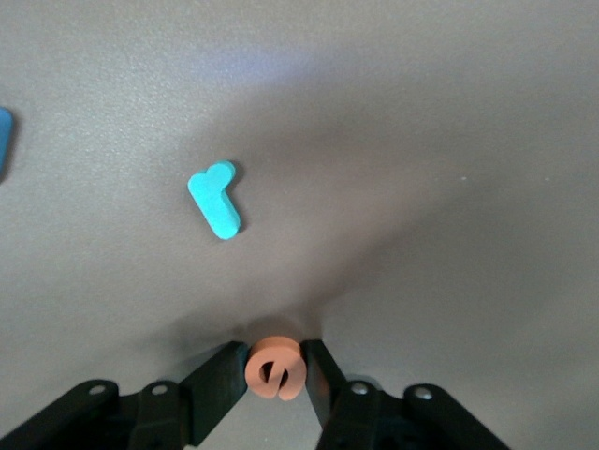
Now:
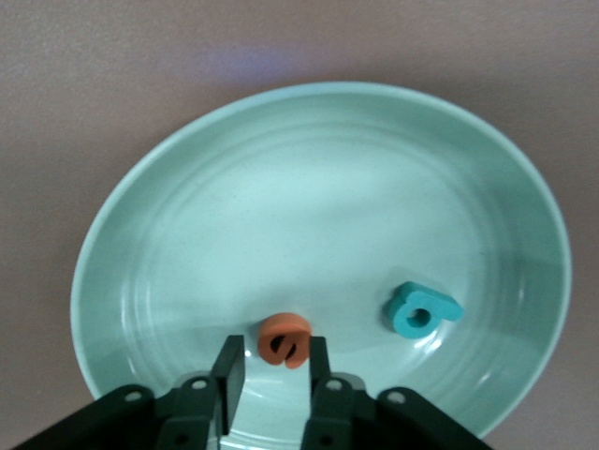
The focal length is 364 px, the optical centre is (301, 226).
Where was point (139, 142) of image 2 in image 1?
out of view
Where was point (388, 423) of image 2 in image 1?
on the gripper
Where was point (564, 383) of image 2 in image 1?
out of view
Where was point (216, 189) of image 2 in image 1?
out of view
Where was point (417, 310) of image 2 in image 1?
out of view
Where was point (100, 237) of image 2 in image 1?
out of view
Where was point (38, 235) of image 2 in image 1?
out of view
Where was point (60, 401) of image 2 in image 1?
out of view
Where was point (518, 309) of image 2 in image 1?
out of view
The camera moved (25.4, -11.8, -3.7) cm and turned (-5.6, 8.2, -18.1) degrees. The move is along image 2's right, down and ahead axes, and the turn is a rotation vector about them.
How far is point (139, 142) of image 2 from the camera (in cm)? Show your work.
Match in image 1: out of view, so can't triangulate
Depth ≈ 13.6 cm
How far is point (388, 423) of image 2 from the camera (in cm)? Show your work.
Match in image 1: it moves with the camera, so can't triangulate
Depth ≈ 10.4 cm
